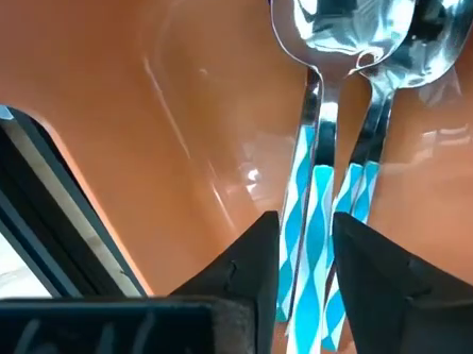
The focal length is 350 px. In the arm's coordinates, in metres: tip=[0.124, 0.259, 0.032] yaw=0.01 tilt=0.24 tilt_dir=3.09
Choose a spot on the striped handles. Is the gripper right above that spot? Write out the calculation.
Striped handles: pixel (316, 221)
Going straight down, the gripper lands at: (307, 224)
Error right in the image: about 0.003 m
Error up in the image: about 0.001 m
Image right, in the arm's axes = (cos(yaw), sin(yaw)) = (cos(0.01), sin(0.01)) = (1.000, 0.010)
Image up, in the arm's axes = (-sin(yaw), cos(yaw)) = (-0.010, 1.000)
Move = error right * image right + error up * image up = 0.003 * (1.000, 0.010) + 0.001 * (-0.010, 1.000) = (0.003, 0.001) m
New position = tip + move = (0.124, 0.259) + (0.003, 0.001) = (0.127, 0.260) m
Length of the move = sqrt(0.003^2 + 0.001^2) = 0.003 m
Lined up (within 0.02 m)? 0.003 < 0.02, so yes
